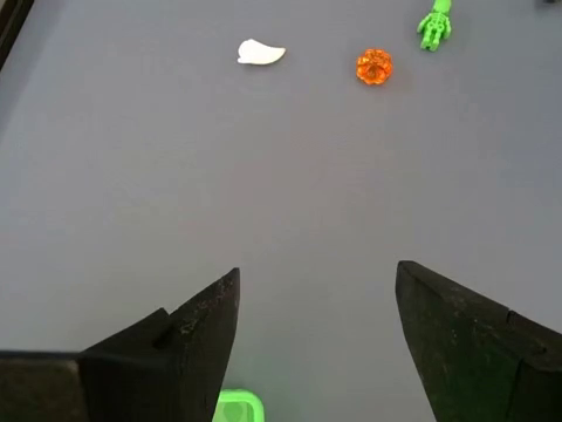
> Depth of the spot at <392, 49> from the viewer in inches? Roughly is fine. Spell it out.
ten inches
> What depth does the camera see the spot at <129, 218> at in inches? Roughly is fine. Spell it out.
ten inches
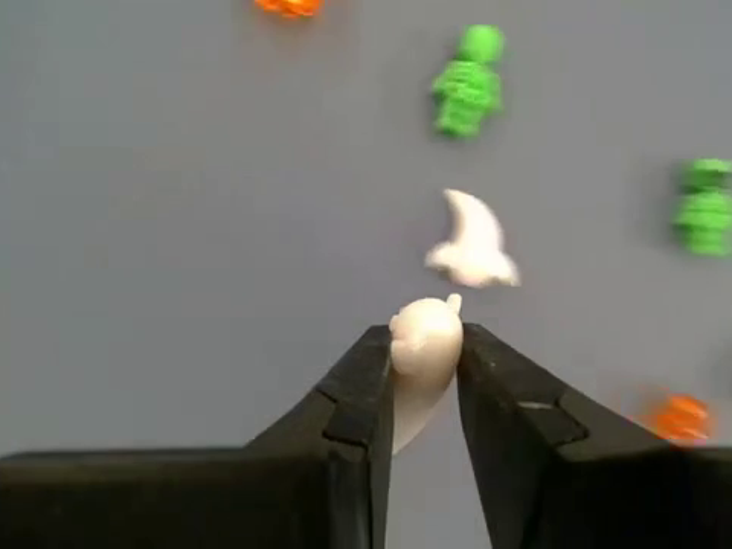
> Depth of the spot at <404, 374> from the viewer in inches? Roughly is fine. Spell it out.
four inches
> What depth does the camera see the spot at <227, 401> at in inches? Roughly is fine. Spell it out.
six inches
